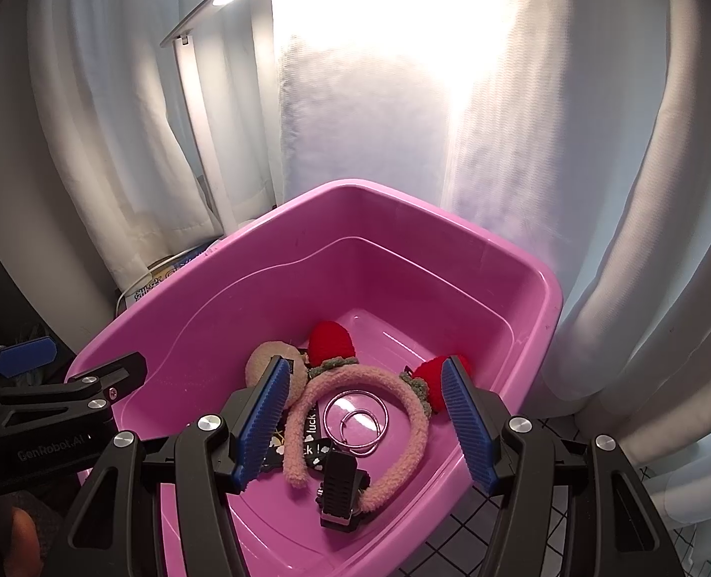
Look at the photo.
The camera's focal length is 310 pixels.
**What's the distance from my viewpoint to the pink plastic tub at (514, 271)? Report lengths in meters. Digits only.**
0.226

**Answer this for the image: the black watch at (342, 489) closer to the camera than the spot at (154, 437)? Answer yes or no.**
Yes.

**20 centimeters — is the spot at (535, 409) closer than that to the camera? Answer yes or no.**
No.

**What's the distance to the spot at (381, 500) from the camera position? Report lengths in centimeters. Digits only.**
23.7

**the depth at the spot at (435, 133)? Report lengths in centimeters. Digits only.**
30.0

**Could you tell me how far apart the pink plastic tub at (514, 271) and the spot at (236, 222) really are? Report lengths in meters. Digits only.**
0.497

